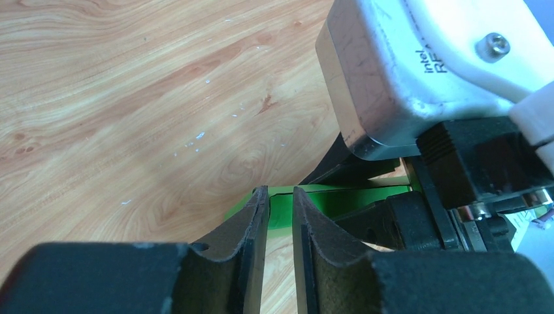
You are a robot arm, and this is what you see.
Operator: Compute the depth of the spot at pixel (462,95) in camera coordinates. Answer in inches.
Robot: 2.0 in
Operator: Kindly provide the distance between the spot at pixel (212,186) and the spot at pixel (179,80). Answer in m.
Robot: 0.100 m
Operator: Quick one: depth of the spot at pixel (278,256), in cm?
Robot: 24.9 cm
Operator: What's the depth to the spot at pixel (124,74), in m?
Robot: 0.236 m
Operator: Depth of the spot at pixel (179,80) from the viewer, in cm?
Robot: 25.3 cm
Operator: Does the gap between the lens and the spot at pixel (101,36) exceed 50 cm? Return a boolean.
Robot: False
